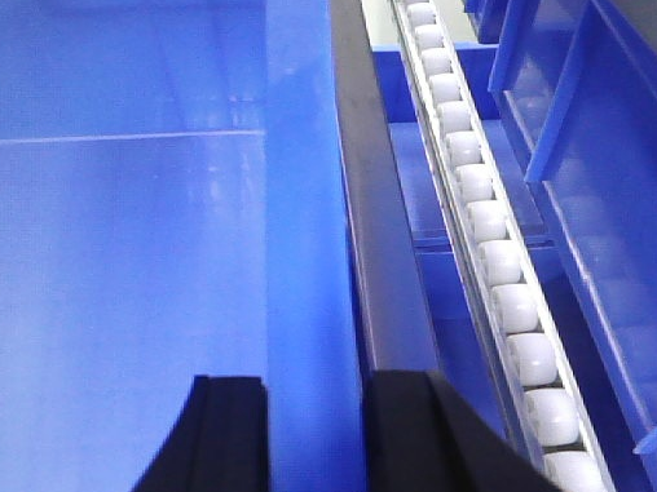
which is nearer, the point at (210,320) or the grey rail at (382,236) the point at (210,320)
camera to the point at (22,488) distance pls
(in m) 0.250 m
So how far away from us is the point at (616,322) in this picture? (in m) 0.353 m
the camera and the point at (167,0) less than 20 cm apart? no
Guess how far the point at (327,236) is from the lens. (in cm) 14.7 cm
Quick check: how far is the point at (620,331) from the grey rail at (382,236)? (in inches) 5.4 in
